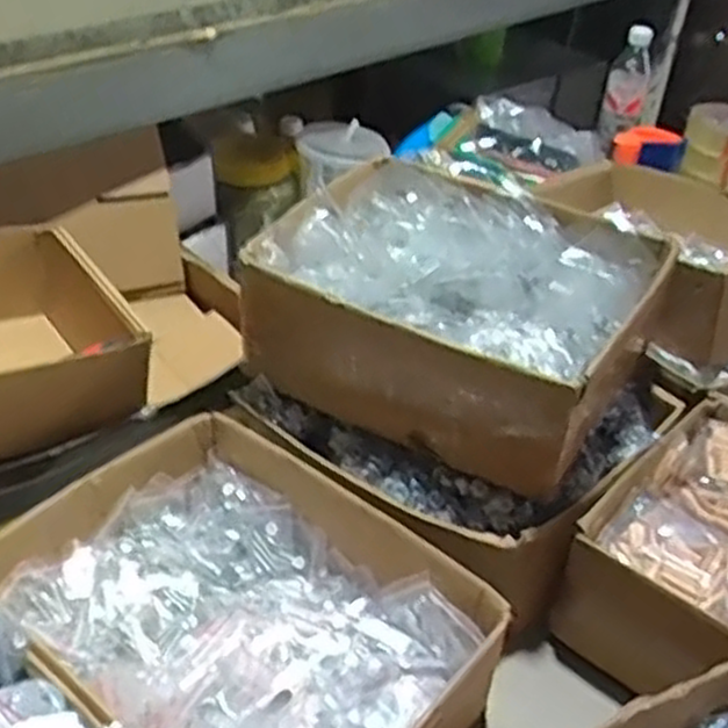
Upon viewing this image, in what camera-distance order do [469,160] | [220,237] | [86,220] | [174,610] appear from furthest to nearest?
[469,160] → [220,237] → [86,220] → [174,610]

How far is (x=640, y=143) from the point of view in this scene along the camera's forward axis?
4.522ft

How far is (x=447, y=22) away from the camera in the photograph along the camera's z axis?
1242 mm

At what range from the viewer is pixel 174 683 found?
60.6 cm

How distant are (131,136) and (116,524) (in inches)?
16.40

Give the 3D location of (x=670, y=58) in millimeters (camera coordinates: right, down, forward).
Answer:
(605, -602, 1765)

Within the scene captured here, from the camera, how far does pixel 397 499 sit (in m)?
0.714

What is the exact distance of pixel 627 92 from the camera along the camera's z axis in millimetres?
1427

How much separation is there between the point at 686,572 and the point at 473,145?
0.717 metres

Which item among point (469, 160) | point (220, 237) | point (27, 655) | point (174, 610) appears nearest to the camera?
point (27, 655)

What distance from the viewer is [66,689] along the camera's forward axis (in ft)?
1.832

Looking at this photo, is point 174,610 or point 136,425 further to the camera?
point 136,425

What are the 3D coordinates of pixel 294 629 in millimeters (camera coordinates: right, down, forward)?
(-54, 205, 679)

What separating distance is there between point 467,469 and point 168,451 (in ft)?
0.826

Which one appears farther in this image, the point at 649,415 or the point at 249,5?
the point at 249,5

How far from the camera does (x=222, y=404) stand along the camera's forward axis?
2.660 feet

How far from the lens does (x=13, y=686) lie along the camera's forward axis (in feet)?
1.774

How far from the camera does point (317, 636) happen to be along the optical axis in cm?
68.0

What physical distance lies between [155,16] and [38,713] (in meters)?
0.632

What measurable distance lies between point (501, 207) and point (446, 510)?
12.23 inches

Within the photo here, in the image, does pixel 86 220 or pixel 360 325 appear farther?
pixel 86 220

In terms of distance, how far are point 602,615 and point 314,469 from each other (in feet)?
0.853

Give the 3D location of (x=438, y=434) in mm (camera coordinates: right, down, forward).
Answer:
(61, 58, 721)
